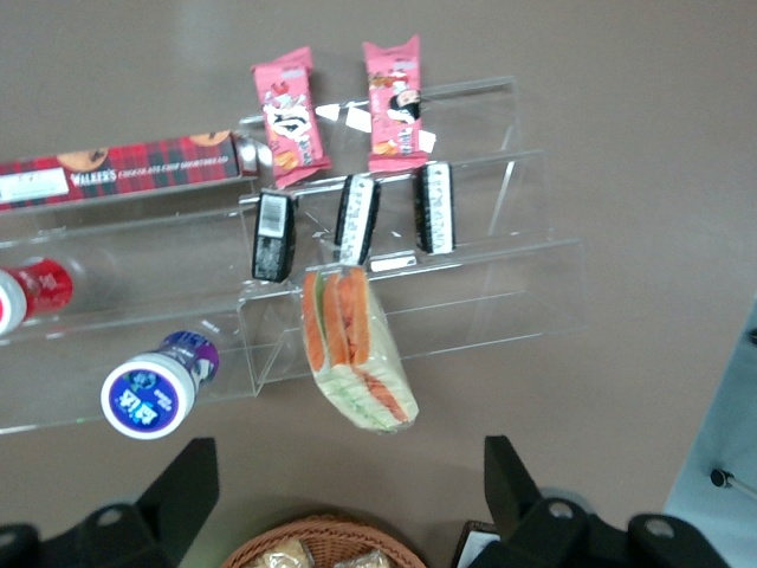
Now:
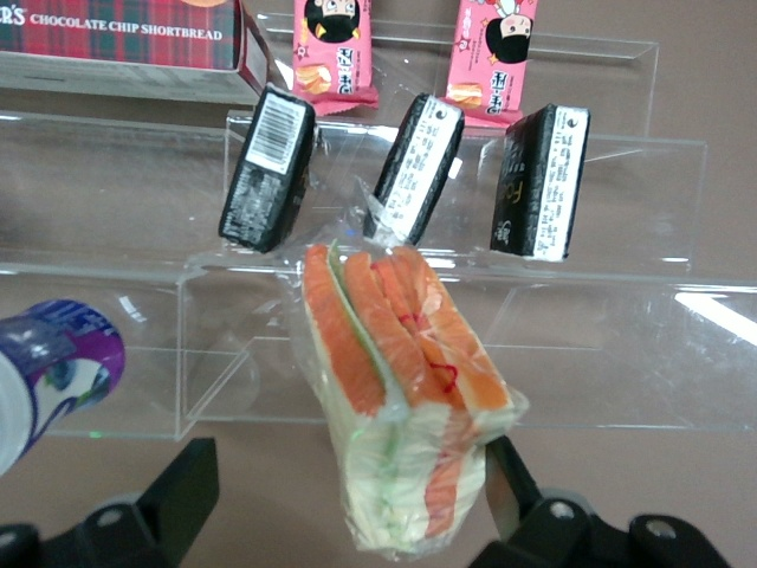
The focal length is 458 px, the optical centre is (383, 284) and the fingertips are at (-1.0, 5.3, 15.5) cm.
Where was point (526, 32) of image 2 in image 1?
[416, 99]
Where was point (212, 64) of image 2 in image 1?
[225, 175]
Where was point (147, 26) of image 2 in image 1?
[184, 163]
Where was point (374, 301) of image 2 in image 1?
[332, 309]
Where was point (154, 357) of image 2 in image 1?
[233, 354]
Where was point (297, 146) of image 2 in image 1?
[286, 220]
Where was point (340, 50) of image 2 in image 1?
[298, 139]
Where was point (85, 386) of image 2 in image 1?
[206, 373]
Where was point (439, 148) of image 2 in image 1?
[365, 204]
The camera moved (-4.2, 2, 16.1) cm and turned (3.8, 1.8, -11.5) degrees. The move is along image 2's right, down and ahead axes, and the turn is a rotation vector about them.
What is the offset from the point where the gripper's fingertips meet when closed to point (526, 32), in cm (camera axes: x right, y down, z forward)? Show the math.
Match in image 1: (416, 99)
Lens distortion: small
Corrected for the turn = (416, 99) rotated by (-3.8, -1.8, 11.5) degrees = (433, 142)
Shift in y = 142 - 32 = 110 px
Pixels from centre = 142 - 284 = -142 px
Depth = (focal length × move down - pixels from centre × move ahead) / shift = (458 × 2 - (-142) × 16.1) / 110 = (916 - (-2286.2)) / 110 = 3202.2 / 110 = 29.1 cm
Right of the camera ≈ 9.2 cm
Down from the camera ≈ -16.2 cm
Offset = (right, down, depth) - fingertips = (9.2, -16.2, 29.1) - (-1.0, 5.3, 15.5) = (10.2, -21.5, 13.6) cm
If I closed now, would that point be between the fingertips? no
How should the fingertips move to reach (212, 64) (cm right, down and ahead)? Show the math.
Match in image 1: (225, 175)
Lens distortion: small
Corrected for the turn = (225, 175) rotated by (-3.8, -1.8, 11.5) degrees = (233, 175)
Shift in y = 175 - 64 = 111 px
Pixels from centre = 175 - 284 = -109 px
Depth = (focal length × move down - pixels from centre × move ahead) / shift = (458 × 2 - (-109) × 16.1) / 111 = (916 - (-1754.9)) / 111 = 2670.9 / 111 = 24.1 cm
Right of the camera ≈ -9.1 cm
Down from the camera ≈ -11.7 cm
Offset = (right, down, depth) - fingertips = (-9.1, -11.7, 24.1) - (-1.0, 5.3, 15.5) = (-8.1, -17.0, 8.6) cm
If I closed now, would that point be between the fingertips? no
